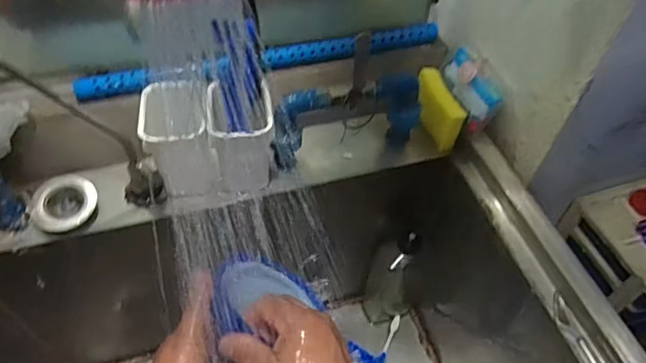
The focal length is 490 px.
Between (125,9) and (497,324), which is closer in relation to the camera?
(125,9)

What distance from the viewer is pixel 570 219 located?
76.6 centimetres

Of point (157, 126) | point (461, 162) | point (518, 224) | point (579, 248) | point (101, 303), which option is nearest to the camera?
point (157, 126)

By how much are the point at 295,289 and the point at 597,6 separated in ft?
1.35

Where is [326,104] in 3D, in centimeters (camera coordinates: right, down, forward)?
(0.4, -9.3, 59.2)

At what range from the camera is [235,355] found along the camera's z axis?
1.268ft

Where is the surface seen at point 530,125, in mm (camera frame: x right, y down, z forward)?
(263, -71, 622)

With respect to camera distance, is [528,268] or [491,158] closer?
[528,268]

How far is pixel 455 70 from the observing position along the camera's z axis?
691 millimetres

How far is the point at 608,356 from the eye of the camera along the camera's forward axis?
0.50 m

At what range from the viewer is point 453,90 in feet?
2.28

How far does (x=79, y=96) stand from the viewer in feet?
1.97

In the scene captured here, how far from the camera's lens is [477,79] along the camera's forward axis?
0.66 m

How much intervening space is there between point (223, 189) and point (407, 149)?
0.28 meters

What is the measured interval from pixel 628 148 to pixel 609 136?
0.07 m

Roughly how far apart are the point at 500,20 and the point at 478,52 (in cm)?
4.9

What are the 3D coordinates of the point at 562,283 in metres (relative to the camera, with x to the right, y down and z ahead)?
(0.272, 0.116, 0.557)

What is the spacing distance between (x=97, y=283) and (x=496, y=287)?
0.81 metres

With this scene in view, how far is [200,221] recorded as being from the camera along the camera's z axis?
0.58m

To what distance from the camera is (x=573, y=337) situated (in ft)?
1.72

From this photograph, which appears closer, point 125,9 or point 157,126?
point 157,126

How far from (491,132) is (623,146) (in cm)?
16.8

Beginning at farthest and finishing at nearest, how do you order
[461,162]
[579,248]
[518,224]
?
[579,248] → [461,162] → [518,224]
